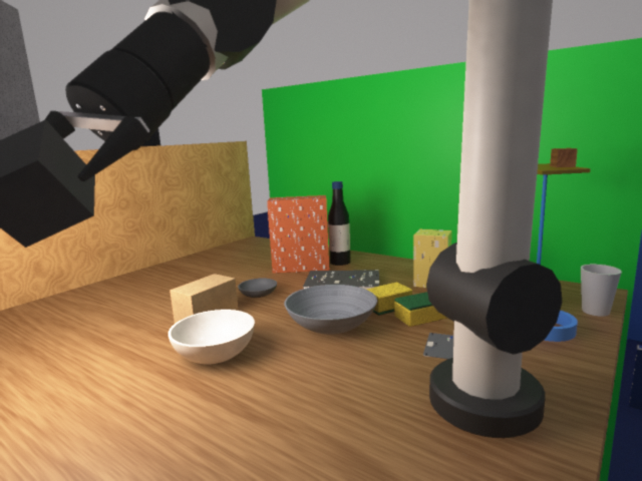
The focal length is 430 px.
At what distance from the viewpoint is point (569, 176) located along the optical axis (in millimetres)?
1073

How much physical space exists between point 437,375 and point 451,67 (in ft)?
2.981

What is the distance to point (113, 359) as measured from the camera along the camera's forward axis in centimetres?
74.7

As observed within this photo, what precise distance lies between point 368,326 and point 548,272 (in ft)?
1.310

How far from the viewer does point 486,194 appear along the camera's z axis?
480mm

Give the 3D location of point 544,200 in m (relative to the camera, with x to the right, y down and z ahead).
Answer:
(0.453, -0.080, 0.876)

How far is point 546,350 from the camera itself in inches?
27.90

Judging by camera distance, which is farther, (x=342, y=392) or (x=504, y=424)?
(x=342, y=392)

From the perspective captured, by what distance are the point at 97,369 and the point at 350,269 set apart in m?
0.659

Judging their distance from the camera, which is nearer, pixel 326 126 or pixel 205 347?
pixel 205 347

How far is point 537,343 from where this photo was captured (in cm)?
50.5

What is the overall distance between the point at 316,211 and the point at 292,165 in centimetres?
51.5

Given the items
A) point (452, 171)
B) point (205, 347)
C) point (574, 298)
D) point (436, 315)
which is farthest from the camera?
point (452, 171)

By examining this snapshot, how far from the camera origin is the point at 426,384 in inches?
24.81

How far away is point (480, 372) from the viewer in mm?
528

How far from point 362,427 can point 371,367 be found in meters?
0.145

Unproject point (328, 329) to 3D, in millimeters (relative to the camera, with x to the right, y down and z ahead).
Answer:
(13, 156, 759)

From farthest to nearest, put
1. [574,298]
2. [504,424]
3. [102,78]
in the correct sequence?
[574,298] > [504,424] > [102,78]

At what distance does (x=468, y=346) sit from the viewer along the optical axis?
53.1 centimetres

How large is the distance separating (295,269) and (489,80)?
2.613 feet

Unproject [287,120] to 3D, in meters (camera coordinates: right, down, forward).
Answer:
(-0.122, -0.434, 1.565)

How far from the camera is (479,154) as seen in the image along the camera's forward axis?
0.475m

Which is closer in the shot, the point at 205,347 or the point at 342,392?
the point at 342,392
